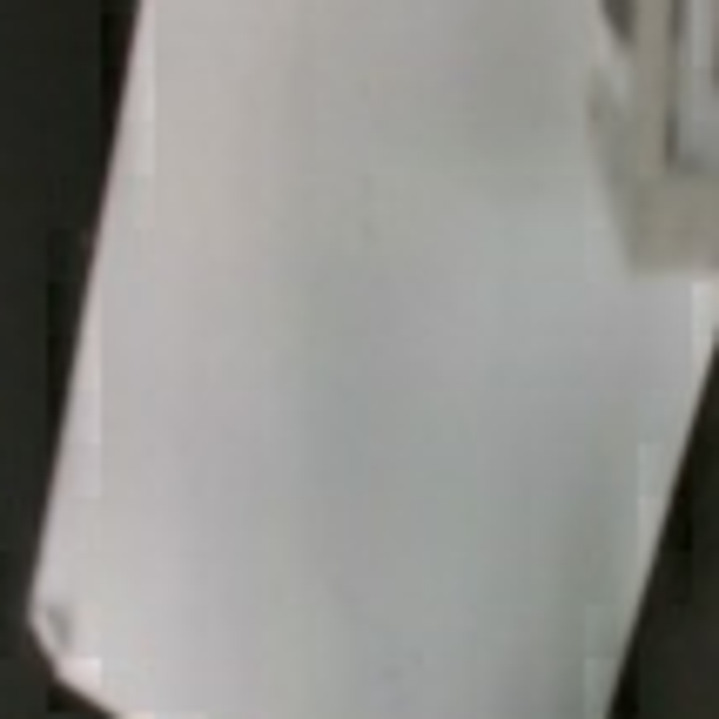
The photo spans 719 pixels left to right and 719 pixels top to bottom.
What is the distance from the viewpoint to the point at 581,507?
0.314ft

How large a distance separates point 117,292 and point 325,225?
0.019m

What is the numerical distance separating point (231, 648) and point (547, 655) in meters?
0.030

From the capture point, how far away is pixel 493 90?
0.091m

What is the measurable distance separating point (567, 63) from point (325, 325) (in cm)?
2.5

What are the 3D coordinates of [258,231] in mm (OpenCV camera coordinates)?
(-9, -6, 95)

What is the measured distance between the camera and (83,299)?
98mm

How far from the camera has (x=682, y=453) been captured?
0.094 metres

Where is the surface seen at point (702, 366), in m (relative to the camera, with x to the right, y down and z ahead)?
(0.031, 0.000, 0.092)

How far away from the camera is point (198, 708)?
0.103 m

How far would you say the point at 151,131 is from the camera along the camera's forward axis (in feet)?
0.312

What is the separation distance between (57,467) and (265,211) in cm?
2.4

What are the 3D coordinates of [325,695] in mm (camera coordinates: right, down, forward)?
(-3, 18, 101)

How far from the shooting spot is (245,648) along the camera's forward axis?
0.333 ft

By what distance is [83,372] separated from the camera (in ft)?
0.325

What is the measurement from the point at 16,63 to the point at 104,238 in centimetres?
1.1

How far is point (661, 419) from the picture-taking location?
9.4 centimetres
